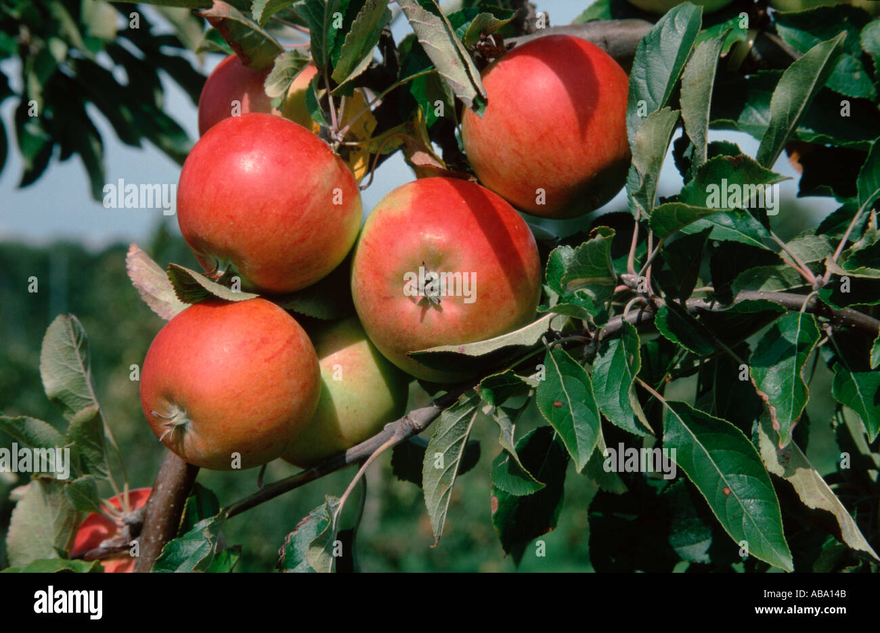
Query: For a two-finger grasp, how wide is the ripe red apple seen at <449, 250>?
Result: ~7.9 cm.
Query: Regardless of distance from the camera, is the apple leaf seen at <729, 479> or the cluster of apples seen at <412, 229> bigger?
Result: The cluster of apples.
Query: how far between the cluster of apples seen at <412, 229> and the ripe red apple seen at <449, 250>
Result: ~1.8 cm.
